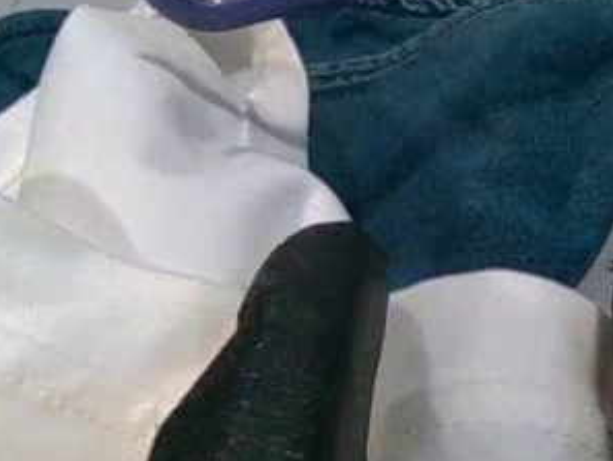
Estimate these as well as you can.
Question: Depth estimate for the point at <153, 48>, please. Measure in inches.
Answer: 7.0 in

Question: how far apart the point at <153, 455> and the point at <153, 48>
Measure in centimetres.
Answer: 12.5 cm

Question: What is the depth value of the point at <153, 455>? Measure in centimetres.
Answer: 6.8 cm

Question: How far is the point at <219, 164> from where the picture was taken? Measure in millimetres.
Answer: 150 mm

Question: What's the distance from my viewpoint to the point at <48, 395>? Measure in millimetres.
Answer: 115 mm

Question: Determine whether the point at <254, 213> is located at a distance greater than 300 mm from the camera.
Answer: nope

